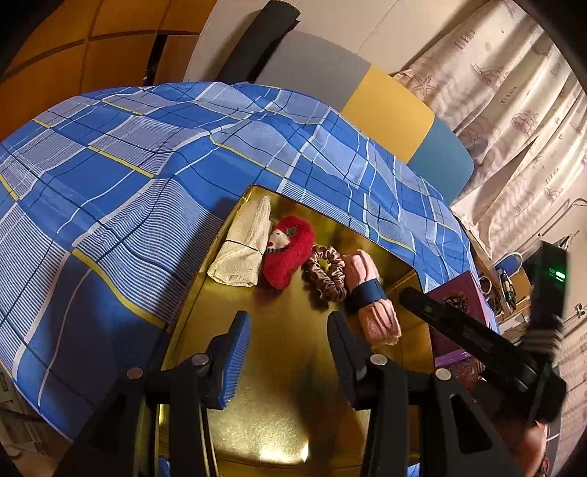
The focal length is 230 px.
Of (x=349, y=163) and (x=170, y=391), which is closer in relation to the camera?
(x=170, y=391)

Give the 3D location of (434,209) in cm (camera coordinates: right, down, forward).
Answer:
(54.5, -17.4, 70.2)

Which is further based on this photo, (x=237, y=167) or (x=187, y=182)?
(x=237, y=167)

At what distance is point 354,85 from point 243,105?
52.6 centimetres

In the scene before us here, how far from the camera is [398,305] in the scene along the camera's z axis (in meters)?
0.31

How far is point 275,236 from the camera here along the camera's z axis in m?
0.25

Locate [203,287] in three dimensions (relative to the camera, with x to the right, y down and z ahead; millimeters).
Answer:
(-82, 30, 206)

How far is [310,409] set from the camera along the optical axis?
0.18m

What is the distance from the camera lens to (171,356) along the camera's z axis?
129 mm

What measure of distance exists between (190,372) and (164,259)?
0.16 m

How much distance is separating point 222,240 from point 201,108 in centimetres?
43.1

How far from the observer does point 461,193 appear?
0.99 m

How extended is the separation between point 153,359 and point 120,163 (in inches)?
10.83

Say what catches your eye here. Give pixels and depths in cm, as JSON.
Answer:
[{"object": "brown satin scrunchie", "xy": [326, 273], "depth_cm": 27.4}, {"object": "red fluffy sock", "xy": [288, 252], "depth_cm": 22.9}, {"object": "folded cream knit cloth", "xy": [243, 246], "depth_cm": 22.7}]

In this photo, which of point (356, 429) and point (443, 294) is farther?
point (443, 294)

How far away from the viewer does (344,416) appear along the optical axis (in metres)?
0.19

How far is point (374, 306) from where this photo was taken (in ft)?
0.79

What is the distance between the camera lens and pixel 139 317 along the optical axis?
0.16 meters
